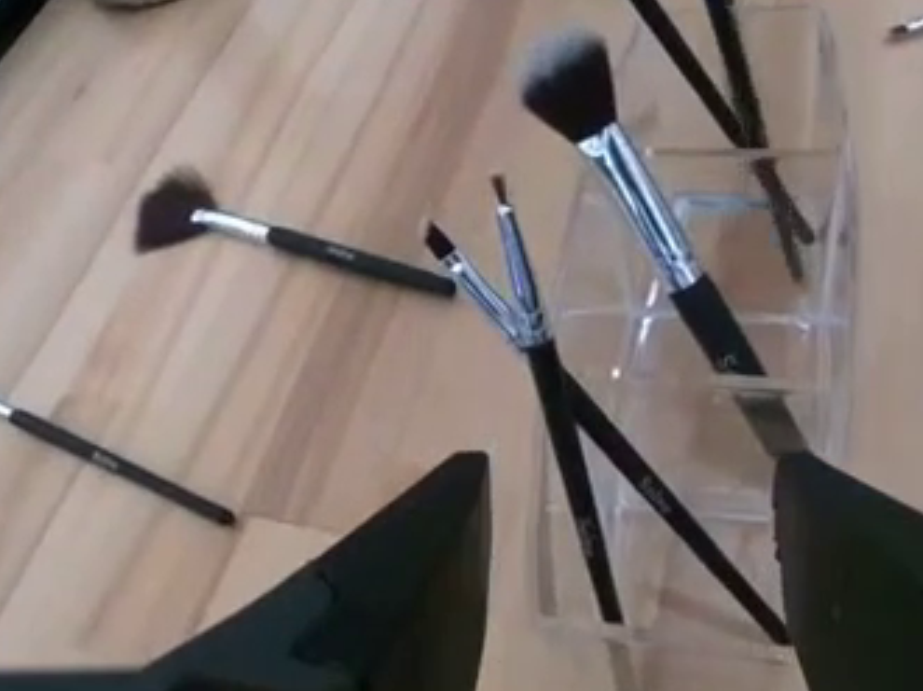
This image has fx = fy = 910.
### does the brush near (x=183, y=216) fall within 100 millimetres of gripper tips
No

